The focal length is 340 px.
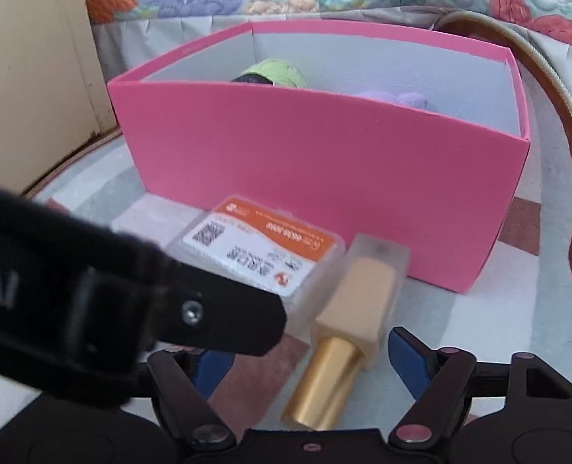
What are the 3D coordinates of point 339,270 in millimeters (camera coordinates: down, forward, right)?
(20, 182, 28)

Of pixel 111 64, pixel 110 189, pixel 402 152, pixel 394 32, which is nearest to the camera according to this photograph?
pixel 402 152

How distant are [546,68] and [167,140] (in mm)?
323

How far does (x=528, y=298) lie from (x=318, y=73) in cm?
30.1

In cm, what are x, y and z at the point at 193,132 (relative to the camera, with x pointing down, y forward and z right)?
(-6.5, 21.1, -6.0)

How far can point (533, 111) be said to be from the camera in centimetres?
24.8

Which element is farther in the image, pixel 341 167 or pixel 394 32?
pixel 394 32

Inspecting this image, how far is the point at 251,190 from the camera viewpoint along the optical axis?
0.221m

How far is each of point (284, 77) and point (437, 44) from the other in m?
0.147

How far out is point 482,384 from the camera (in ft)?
0.234

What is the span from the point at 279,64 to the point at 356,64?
8.2cm

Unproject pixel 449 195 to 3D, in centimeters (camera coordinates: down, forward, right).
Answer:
(-1.9, 15.0, 7.7)

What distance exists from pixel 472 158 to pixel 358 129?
53 millimetres

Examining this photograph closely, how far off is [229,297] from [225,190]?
0.170 m

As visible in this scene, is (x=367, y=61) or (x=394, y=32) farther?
(x=367, y=61)

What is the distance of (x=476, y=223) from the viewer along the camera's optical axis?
0.496 ft

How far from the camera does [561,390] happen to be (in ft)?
0.190

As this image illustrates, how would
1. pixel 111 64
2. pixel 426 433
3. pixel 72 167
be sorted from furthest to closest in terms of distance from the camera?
pixel 111 64 → pixel 72 167 → pixel 426 433

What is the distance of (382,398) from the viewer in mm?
150

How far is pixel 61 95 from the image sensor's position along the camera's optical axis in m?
0.353

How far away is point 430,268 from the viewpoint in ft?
0.613

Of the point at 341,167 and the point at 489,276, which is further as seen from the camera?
the point at 489,276

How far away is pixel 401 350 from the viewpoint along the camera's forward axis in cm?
11.0
